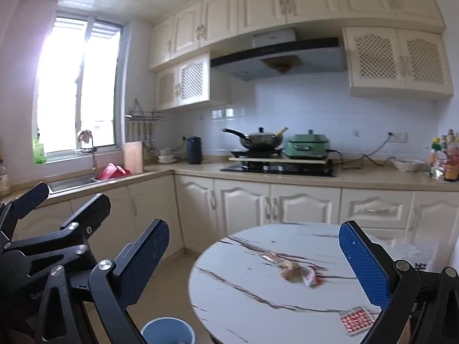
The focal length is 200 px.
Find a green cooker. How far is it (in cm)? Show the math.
Location: (310, 146)
Edge pixels: (287, 143), (329, 145)
Span in pixels = √((329 - 287)² + (145 - 143)²) = 42 px
Physical span ≈ 24.6 cm
Depth = focal length × physical span / span in pixels = 200 × 24.6 / 42 = 117.1 cm
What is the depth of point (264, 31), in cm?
115.0
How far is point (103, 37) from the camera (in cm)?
129.5
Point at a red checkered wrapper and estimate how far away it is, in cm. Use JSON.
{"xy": [356, 320], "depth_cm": 24.3}
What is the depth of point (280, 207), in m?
1.108
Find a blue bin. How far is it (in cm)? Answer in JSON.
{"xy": [181, 331], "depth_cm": 63.5}
